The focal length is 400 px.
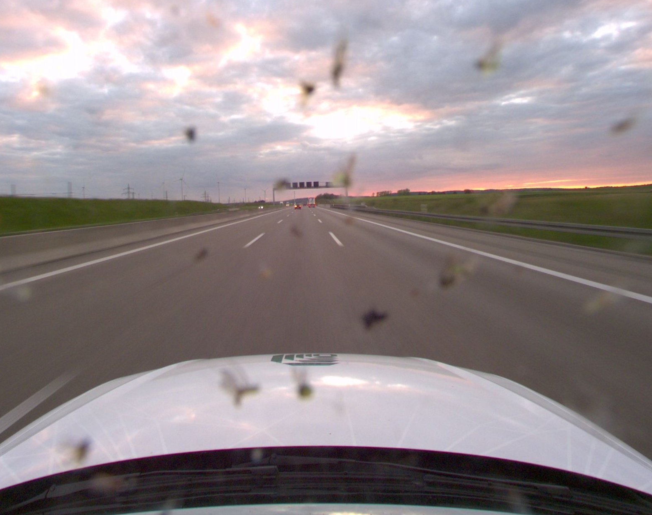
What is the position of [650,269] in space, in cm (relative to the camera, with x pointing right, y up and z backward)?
(682, -18, -919)

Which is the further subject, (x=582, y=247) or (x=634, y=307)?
(x=582, y=247)

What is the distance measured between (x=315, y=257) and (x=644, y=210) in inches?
457

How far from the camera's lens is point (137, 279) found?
8209 millimetres

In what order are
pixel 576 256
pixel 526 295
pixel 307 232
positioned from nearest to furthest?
pixel 526 295 < pixel 576 256 < pixel 307 232

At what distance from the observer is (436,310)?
5.85 meters

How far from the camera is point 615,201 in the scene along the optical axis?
54.5 ft

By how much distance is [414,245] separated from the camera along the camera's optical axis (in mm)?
14338

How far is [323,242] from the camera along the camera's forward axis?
1581 centimetres

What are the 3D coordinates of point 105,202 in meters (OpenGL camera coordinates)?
(-36.09, 8.83, -63.02)

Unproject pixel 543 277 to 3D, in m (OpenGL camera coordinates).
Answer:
(4.21, -0.34, -8.37)

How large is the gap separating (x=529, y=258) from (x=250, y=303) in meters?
7.95

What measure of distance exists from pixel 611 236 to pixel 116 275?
13665 millimetres

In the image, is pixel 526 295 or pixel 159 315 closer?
pixel 159 315

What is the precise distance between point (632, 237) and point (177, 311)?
11589mm

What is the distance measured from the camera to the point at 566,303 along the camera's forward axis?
6.24 meters

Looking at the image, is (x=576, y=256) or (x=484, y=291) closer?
(x=484, y=291)

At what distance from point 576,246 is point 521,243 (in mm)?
1633

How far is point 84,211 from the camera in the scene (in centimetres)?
5316

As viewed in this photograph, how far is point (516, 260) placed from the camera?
10.7m

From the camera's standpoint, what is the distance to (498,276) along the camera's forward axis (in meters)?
8.47

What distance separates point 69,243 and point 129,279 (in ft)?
17.3

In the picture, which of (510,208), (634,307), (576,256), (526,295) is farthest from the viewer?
(510,208)
